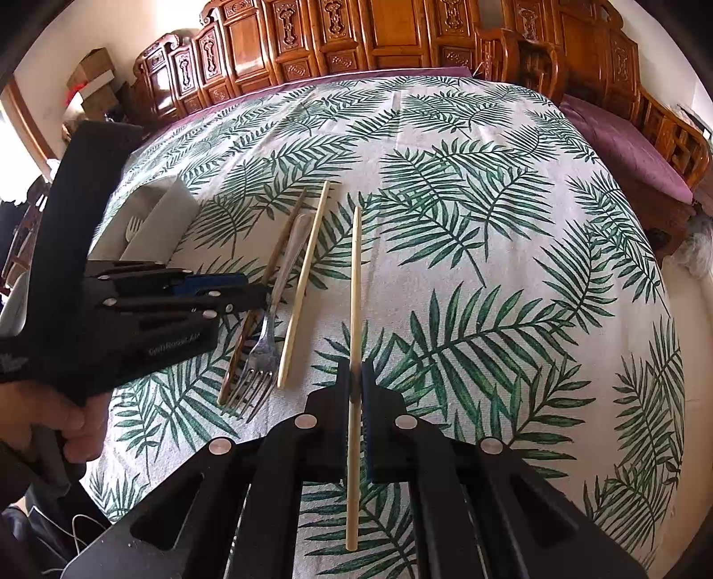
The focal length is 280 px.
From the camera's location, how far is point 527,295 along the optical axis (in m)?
0.162

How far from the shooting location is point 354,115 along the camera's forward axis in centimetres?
33.8

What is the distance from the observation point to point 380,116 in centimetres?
32.3

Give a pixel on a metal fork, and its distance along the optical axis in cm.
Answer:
(272, 312), 18.7 cm

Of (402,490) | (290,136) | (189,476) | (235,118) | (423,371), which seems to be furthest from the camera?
(235,118)

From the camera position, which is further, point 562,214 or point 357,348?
point 562,214

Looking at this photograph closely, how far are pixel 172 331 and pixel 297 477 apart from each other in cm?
7.5

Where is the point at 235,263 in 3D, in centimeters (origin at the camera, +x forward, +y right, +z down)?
(22.2, -10.4, -3.2)

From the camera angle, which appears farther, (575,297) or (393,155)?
(393,155)

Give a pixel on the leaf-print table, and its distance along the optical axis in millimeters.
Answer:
[490,223], 197 millimeters

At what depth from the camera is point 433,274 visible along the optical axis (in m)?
0.183

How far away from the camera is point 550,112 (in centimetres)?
30.5

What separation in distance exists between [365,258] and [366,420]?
0.443ft

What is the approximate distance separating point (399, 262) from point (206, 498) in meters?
0.178

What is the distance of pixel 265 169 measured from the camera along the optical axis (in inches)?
11.53

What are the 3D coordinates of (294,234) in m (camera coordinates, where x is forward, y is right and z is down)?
(0.221, -0.050, -0.056)

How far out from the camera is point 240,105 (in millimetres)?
514

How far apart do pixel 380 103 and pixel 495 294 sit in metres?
0.364

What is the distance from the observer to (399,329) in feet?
0.551
